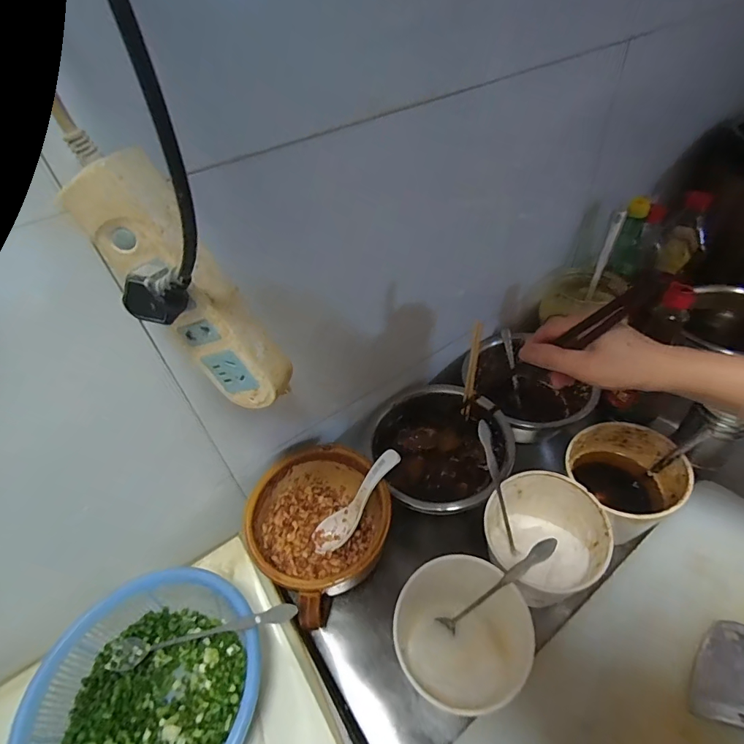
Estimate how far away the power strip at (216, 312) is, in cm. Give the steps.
Edge pixels: (89, 162), (273, 403)
Real size across the view ≈ 18.6 cm
Size in the image = √((273 - 89)² + (403 - 162)²) = 303 px
Focal length ≈ 420 px
Depth = focal length · real size / size in the image = 420 · 18.6 / 303 = 25.8 cm
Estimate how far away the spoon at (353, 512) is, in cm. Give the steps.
Edge pixels: (400, 458), (315, 552)
Real size across the view ≈ 14.0 cm
Size in the image = √((400 - 315)² + (552 - 458)²) = 127 px
Depth = focal length · real size / size in the image = 420 · 14.0 / 127 = 46.3 cm
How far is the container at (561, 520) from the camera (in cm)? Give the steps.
Edge pixels: (546, 471), (546, 607)
Real size across the view ≈ 14.2 cm
Size in the image = 607 - 471 = 136 px
Depth = focal length · real size / size in the image = 420 · 14.2 / 136 = 43.9 cm
